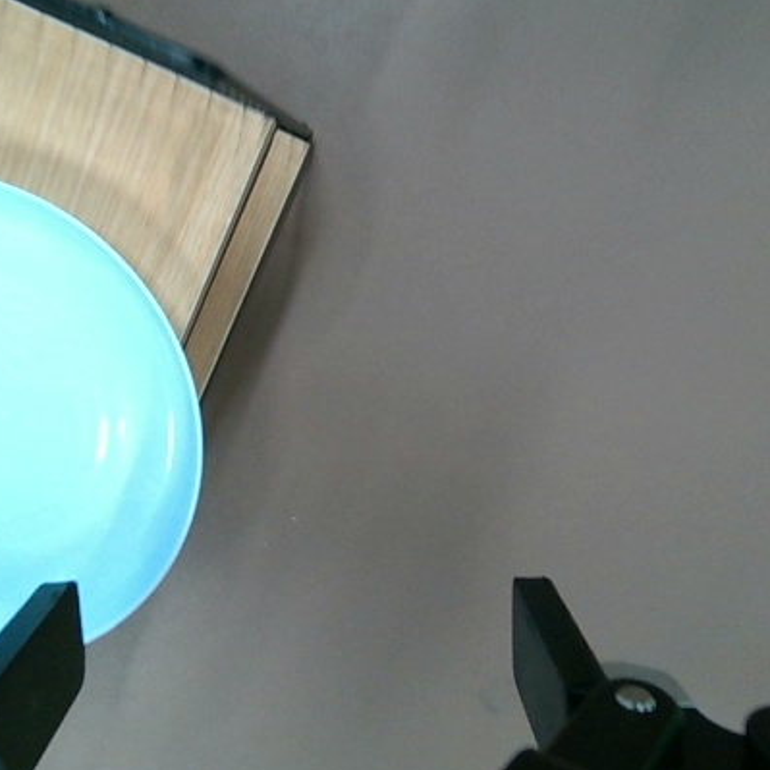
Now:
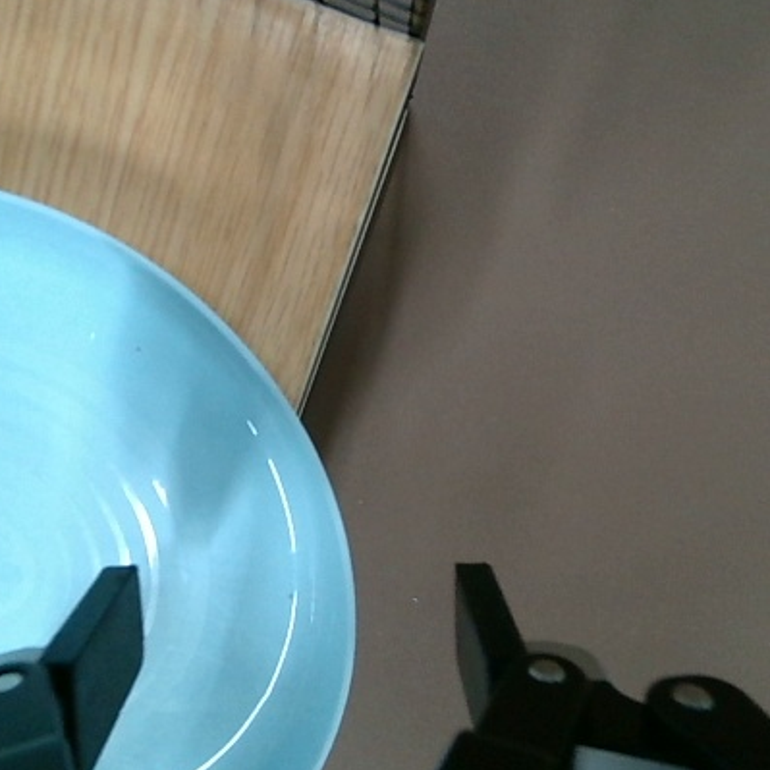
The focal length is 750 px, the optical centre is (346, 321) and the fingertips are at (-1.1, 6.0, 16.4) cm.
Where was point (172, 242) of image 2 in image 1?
[113, 224]
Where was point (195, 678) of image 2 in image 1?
[111, 509]
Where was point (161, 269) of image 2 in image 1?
[103, 239]
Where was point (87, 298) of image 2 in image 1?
[56, 253]
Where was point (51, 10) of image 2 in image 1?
[50, 78]
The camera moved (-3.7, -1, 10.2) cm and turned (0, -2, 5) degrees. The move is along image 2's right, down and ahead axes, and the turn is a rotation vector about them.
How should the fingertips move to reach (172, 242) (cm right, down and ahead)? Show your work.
In image 1: (113, 224)
Lens distortion: small
With the camera's turn undone = (113, 224) rotated by (0, 2, -5) degrees = (134, 244)
Shift in x = 134 − 172 = -38 px
Pixels from centre = 134 − 346 = -212 px
Depth = (focal length × move right − pixels from centre × move ahead) / shift = (750 × (-3.7) − (-212) × 10.2) / (-38) = (-2775 − (-2162.4)) / (-38) = -612.6 / (-38) = 16.1 cm
Right of the camera = (x − centre x) × depth / focal length = (172 − 346) × 16.1 / 750 = -3.7 cm
Down from the camera = (y − centre y) × depth / focal length = (242 − 321) × 16.1 / 750 = -1.7 cm
Offset = (right, down, depth) − fingertips = (-3.7, -1.7, 16.1) − (-1.1, 6.0, 16.4) = (-2.6, -7.7, -0.3) cm
Between the fingers? no
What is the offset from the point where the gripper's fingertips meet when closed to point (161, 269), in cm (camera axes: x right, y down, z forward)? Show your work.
In image 1: (103, 239)
Lens distortion: small
With the camera's turn undone = (103, 239) rotated by (0, 2, -5) degrees = (125, 260)
Shift in x = 125 − 161 = -36 px
Pixels from centre = 125 − 346 = -221 px
Depth = (focal length × move right − pixels from centre × move ahead) / shift = (750 × (-3.7) − (-221) × 10.2) / (-36) = (-2775 − (-2254.2)) / (-36) = -520.8 / (-36) = 14.5 cm
Right of the camera = (x − centre x) × depth / focal length = (161 − 346) × 14.5 / 750 = -3.6 cm
Down from the camera = (y − centre y) × depth / focal length = (269 − 321) × 14.5 / 750 = -1.0 cm
Offset = (right, down, depth) − fingertips = (-3.6, -1.0, 14.5) − (-1.1, 6.0, 16.4) = (-2.5, -7.0, -1.9) cm
Between the fingers? no
